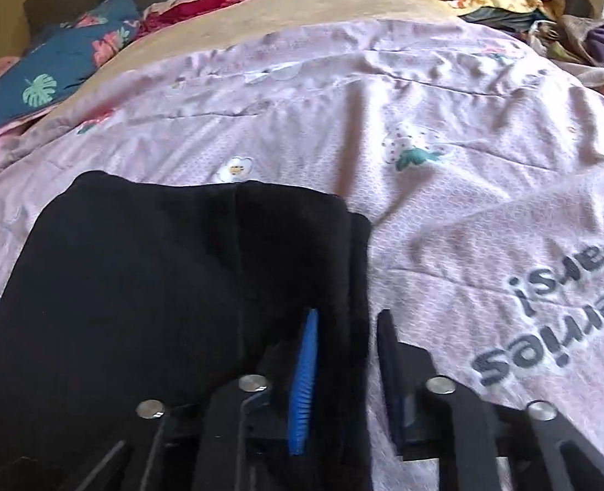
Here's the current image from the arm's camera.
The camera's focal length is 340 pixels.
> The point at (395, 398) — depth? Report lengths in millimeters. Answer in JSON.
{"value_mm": 74}
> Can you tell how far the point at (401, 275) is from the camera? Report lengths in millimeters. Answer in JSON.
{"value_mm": 160}
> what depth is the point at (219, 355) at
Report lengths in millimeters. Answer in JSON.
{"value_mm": 127}
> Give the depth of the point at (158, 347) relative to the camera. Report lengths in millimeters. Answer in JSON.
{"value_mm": 128}
